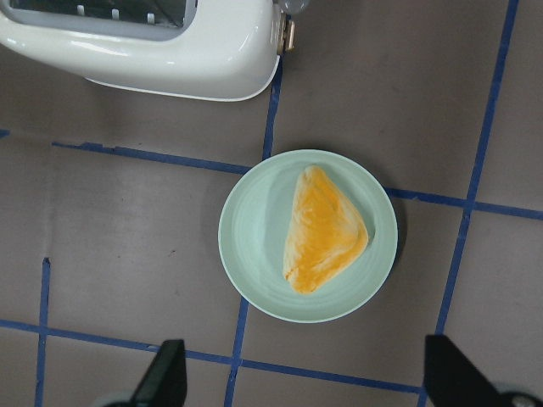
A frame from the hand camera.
From the viewpoint of this photo, the spot at (305, 322) is eighteen inches away.
The range from the camera to the spot at (87, 35) is eleven inches.
The Euclidean distance from the spot at (149, 167) to the spot at (2, 288) measures ten inches.
Comparing the spot at (210, 36) with the spot at (279, 74), the object at greater depth is the spot at (279, 74).
The camera is separated from the spot at (183, 295) by nineteen inches.
